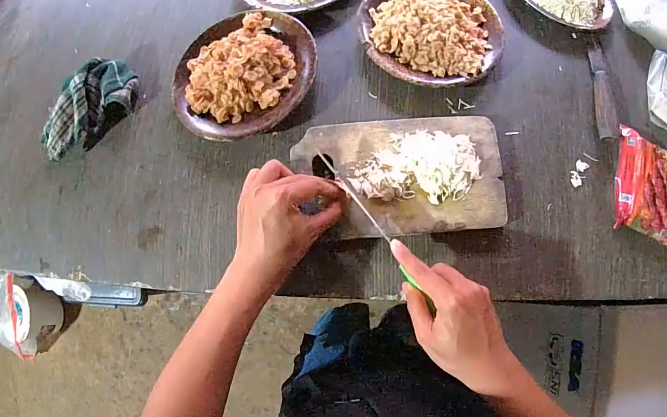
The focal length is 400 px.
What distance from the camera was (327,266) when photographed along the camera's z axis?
0.438 m

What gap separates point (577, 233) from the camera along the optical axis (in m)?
0.417

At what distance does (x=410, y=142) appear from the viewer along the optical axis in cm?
43.3

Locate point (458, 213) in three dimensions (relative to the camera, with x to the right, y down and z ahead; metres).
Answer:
(0.134, 0.004, 0.414)

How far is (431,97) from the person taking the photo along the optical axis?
46.4cm

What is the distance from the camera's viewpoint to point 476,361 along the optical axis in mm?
315

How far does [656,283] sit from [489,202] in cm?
27.6

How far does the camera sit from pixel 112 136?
0.495m

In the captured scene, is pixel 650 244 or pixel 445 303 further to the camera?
pixel 650 244

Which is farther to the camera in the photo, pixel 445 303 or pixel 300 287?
pixel 300 287

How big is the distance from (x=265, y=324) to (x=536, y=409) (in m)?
1.196

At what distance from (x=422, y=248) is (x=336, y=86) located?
0.731 ft

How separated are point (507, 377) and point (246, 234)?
280mm

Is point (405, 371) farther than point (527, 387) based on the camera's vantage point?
Yes

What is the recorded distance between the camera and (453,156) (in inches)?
15.96

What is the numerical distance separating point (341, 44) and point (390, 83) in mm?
86

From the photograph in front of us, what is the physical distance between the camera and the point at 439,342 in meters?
0.329

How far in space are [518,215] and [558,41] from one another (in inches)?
10.94

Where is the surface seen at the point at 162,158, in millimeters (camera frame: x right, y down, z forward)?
(-223, -69, 480)

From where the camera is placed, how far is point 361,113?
46.7 centimetres

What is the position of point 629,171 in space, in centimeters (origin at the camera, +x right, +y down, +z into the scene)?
(38.2, -6.0, 40.8)
